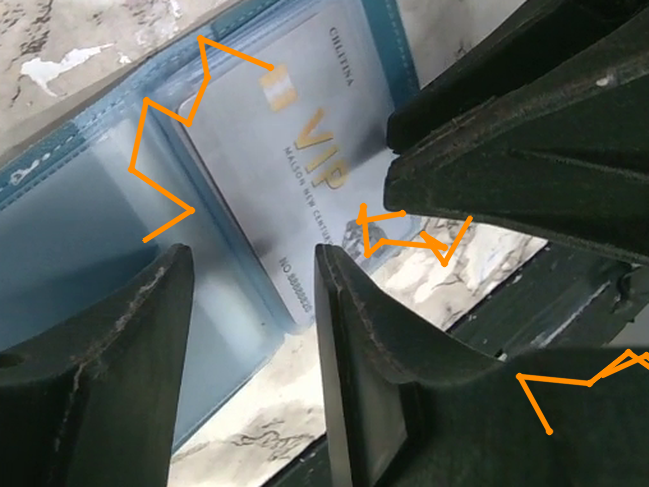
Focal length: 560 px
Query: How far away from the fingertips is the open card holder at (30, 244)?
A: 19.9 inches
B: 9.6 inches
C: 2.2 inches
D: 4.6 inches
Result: C
